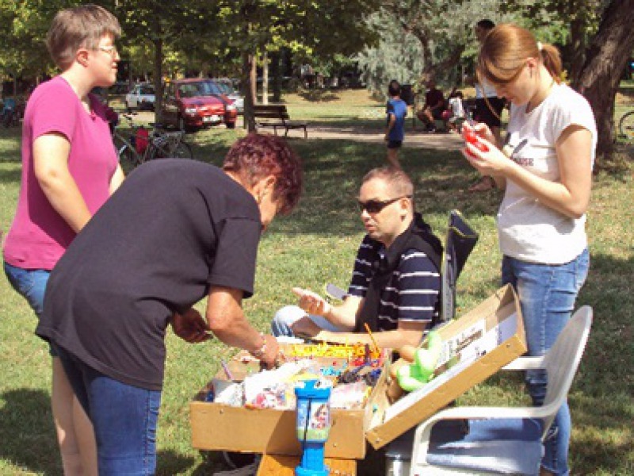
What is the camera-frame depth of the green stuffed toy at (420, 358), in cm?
328.9
